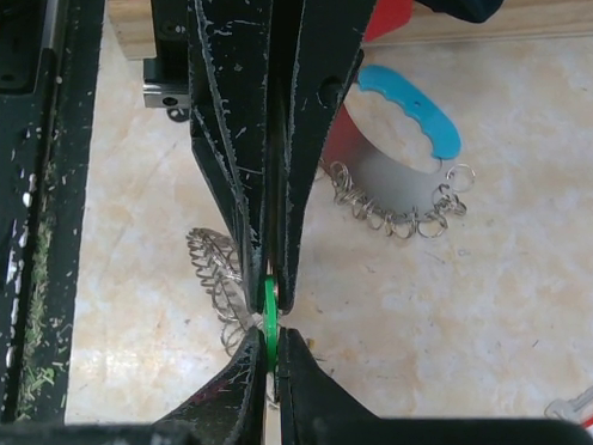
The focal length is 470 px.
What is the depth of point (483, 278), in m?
0.383
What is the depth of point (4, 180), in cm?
37.6
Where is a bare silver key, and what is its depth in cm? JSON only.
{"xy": [562, 408], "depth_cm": 35.7}
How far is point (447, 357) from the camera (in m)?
0.363
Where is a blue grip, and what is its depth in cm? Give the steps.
Pixel: (379, 79)
Edge pixels: (367, 66), (459, 154)
Size in pixels = sqrt((459 - 367)^2 + (154 - 66)^2) = 127 px
Actual size ≈ 11.6 cm
Distance from the camera = focal length * actual size / size in pixels = 470 * 11.6 / 127 = 42.9 cm
